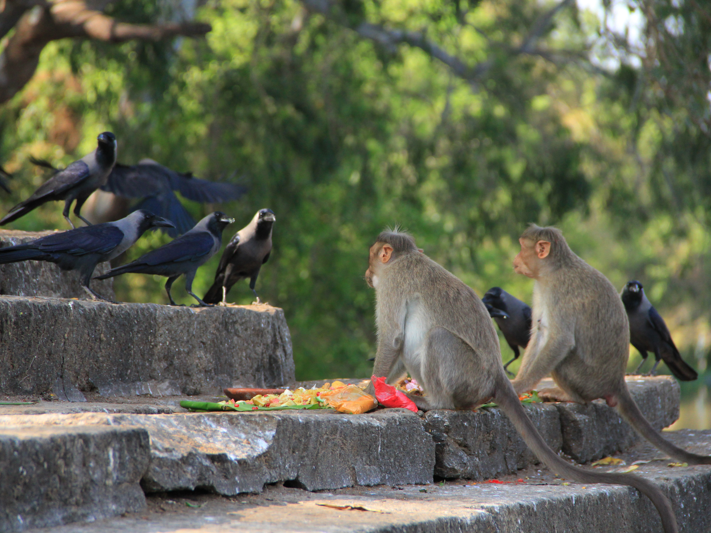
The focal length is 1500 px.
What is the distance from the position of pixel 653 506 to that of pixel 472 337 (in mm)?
1640

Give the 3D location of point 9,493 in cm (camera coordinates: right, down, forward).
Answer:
(-120, 79, 519)

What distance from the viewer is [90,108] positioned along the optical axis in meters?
27.9

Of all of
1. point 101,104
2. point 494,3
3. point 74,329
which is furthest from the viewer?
point 494,3

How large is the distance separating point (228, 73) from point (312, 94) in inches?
95.6

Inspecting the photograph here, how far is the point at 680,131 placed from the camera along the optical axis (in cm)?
2742

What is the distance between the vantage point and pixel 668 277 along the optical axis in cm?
4242

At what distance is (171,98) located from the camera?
26.6m

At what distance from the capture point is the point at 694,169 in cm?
2765

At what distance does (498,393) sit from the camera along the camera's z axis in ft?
32.3

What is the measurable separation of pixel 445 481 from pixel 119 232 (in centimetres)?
333

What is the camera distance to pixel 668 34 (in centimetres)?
2140

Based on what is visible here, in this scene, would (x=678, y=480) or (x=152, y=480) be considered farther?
(x=678, y=480)

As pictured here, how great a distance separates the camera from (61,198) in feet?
42.9

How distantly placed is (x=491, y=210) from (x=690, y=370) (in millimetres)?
18205

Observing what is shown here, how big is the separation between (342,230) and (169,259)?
20.8 m

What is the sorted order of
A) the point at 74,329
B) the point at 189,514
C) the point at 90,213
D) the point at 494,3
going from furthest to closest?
the point at 494,3 > the point at 90,213 > the point at 74,329 > the point at 189,514

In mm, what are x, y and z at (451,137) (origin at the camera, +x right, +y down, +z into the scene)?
(2120, -2836, 32973)

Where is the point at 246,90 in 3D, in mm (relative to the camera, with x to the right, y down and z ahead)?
(-1999, -3237, 27512)

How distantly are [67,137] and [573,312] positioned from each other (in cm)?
2094

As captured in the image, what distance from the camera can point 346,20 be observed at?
27328 millimetres

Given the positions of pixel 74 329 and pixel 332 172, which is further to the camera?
pixel 332 172

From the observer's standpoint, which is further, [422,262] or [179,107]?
[179,107]
